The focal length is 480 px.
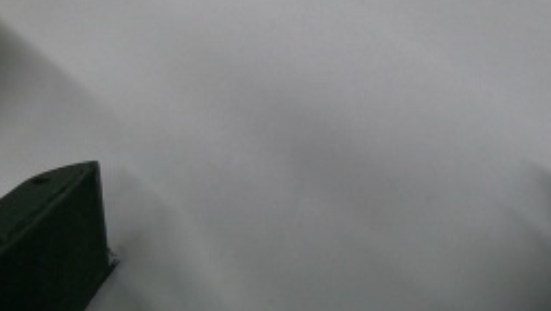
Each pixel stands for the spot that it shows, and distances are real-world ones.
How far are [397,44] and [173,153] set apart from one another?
6.3 centimetres

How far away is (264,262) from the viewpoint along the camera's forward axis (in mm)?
99

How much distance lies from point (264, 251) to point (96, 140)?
4.8 cm

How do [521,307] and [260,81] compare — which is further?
[260,81]

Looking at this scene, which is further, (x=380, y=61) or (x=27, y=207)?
(x=380, y=61)

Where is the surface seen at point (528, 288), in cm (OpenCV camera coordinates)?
(5.1, 2.7, 9.5)

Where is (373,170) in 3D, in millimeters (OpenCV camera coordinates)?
(22, 3, 107)

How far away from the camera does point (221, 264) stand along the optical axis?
9.9 cm

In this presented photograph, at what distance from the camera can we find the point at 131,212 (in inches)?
4.11

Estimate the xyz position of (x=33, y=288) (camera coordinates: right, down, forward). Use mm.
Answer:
(-32, 17, 63)

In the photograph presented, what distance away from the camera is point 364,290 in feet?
0.315

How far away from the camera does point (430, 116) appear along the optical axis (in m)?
0.112

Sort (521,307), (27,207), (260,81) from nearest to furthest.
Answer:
(27,207) → (521,307) → (260,81)

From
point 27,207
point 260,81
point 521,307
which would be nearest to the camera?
point 27,207

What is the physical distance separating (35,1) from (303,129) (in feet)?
0.274

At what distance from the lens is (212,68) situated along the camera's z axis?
0.119 meters

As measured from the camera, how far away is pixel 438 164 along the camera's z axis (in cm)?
10.7

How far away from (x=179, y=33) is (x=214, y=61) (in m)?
0.013

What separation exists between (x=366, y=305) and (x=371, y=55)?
0.061 metres

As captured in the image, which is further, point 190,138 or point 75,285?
point 190,138

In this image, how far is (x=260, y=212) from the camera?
103mm

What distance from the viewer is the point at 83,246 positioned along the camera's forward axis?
0.248 feet

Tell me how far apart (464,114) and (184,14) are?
0.252 ft
